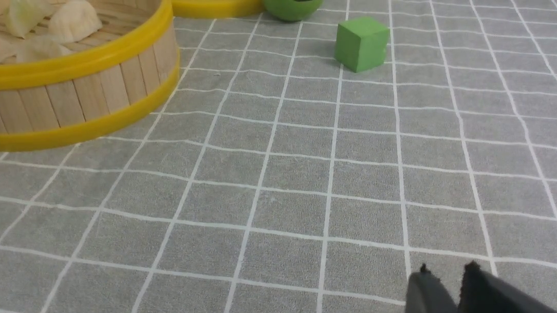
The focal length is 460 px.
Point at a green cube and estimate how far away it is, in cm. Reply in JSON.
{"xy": [363, 35], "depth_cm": 41.4}
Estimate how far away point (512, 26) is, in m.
0.513
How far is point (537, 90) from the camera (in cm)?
41.4
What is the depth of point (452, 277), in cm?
26.4
